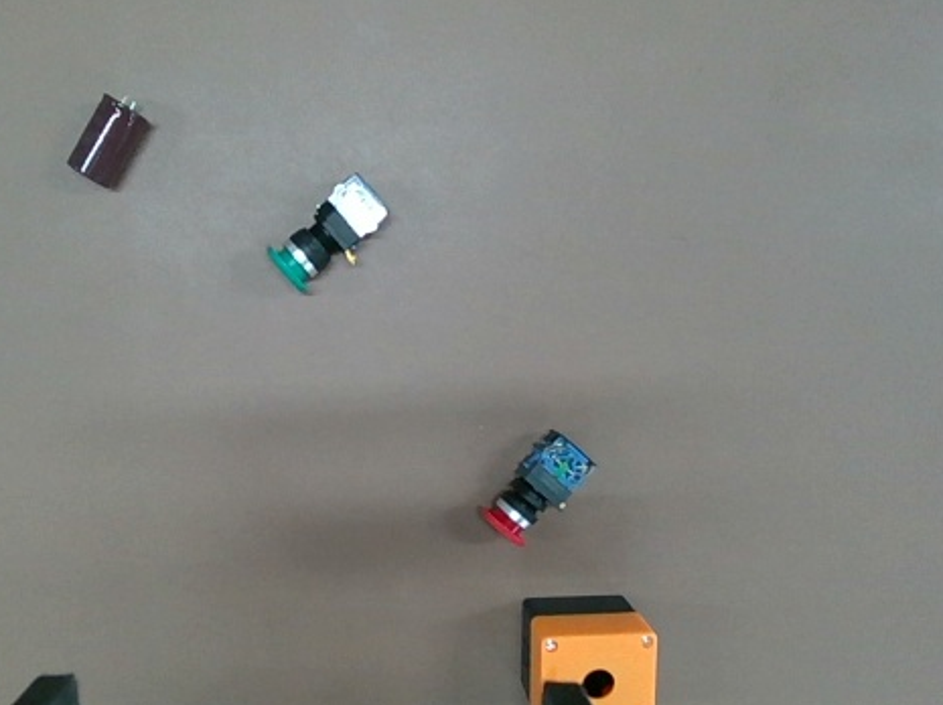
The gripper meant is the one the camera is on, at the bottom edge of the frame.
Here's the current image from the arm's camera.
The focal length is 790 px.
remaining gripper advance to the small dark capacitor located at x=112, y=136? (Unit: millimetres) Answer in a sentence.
For the fingertips to be even with the small dark capacitor located at x=112, y=136, the arm must advance 351 millimetres.

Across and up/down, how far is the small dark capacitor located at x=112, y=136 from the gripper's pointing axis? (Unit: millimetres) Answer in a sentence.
The sideways and vertical offset from the gripper's axis to the small dark capacitor located at x=112, y=136 is 146 millimetres left and 193 millimetres up.

